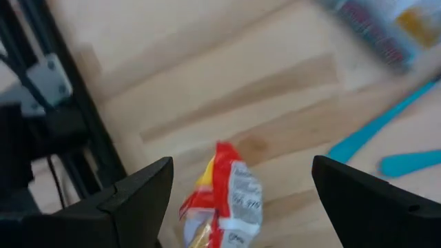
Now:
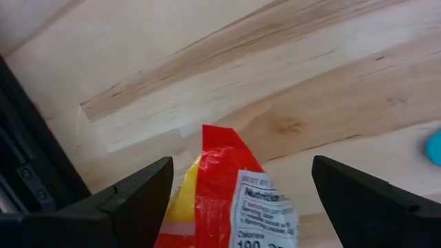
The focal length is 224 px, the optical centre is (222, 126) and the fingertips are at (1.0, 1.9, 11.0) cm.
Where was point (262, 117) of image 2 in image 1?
[246, 140]
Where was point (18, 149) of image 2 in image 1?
[96, 162]
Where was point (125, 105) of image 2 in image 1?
[167, 133]
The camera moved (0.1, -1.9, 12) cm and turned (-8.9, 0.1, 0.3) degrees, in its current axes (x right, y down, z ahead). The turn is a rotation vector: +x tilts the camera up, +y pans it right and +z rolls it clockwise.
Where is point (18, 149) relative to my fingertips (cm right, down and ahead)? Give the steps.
Same point in image 1: (96, 162)
Lens distortion: small
Without the rotation = (96, 162) rotated by (8.9, -0.1, -0.3) degrees = (97, 128)
Parallax in x = 97 − 18 = 79 px
Pixels from centre = 97 − 222 = -125 px
Depth = (focal length × move right − pixels from centre × move ahead) / parallax = (224 × 0.1 − (-125) × 12) / 79 = (22.4 − (-1500)) / 79 = 1522.4 / 79 = 19.3 cm
Right of the camera ≈ -17.8 cm
Down from the camera ≈ 2.0 cm
Offset = (right, down, depth) − fingertips = (-17.8, 2.0, 19.3) − (1.0, 1.9, 11.0) = (-18.8, 0.1, 8.3) cm
Between the fingers? no
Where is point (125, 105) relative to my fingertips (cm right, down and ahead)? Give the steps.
Same point in image 1: (167, 133)
Lens distortion: small
Without the rotation = (167, 133) rotated by (8.9, -0.1, -0.3) degrees = (166, 98)
Parallax in x = 166 − 125 = 41 px
Pixels from centre = 166 − 222 = -56 px
Depth = (focal length × move right − pixels from centre × move ahead) / parallax = (224 × 0.1 − (-56) × 12) / 41 = (22.4 − (-672)) / 41 = 694.4 / 41 = 16.9 cm
Right of the camera = (x − centre x) × depth / focal length = (125 − 222) × 16.9 / 224 = -7.3 cm
Down from the camera = (y − centre y) × depth / focal length = (105 − 126) × 16.9 / 224 = -1.6 cm
Offset = (right, down, depth) − fingertips = (-7.3, -1.6, 16.9) − (1.0, 1.9, 11.0) = (-8.3, -3.5, 5.9) cm
Between the fingers? no
